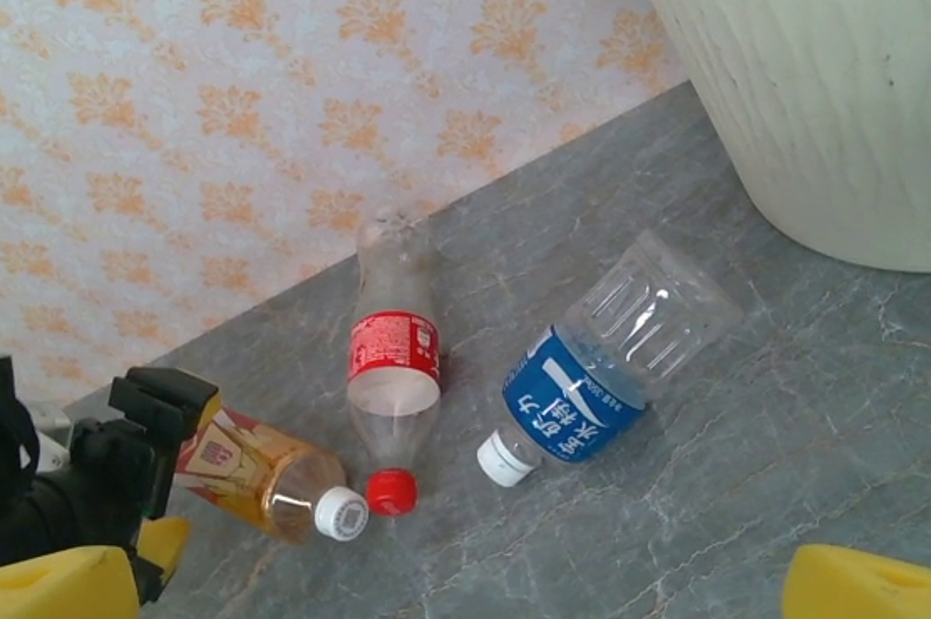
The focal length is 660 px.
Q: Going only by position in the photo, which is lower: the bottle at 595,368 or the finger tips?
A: The finger tips
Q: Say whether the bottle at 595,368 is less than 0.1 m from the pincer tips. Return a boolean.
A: False
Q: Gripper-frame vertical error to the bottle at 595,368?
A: 0.087 m down
